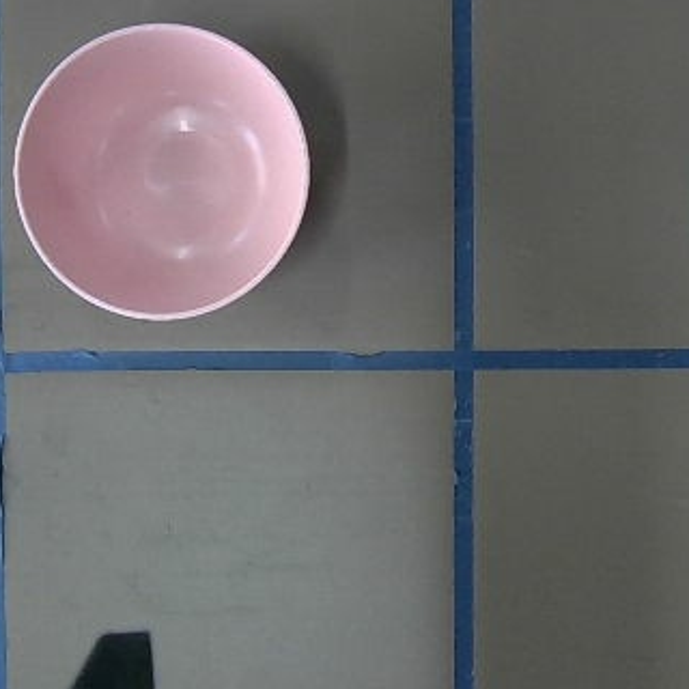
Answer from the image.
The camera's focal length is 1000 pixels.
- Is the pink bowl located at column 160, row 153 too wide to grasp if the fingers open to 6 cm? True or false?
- true
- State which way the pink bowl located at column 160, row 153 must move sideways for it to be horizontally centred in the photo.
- right
